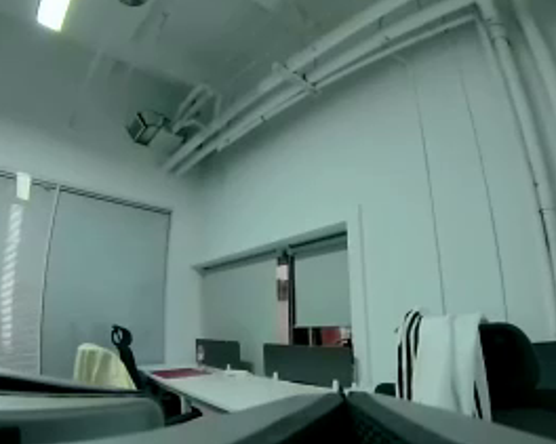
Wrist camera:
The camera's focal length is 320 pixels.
true distance pixel (401, 316) to pixel (131, 45): 3.40 metres.
true distance pixel (447, 160) to pixel (325, 367): 1.39 metres.
true distance pixel (199, 407) to pixel (253, 318): 1.03 metres.
distance from camera to pixel (131, 45): 2.96 metres.
distance camera to pixel (253, 318): 2.71 metres.
pixel (199, 407) distance to camera: 1.76 metres.
pixel (325, 367) camera range: 1.78 metres.
camera-to-pixel (95, 369) distance: 1.16 metres.
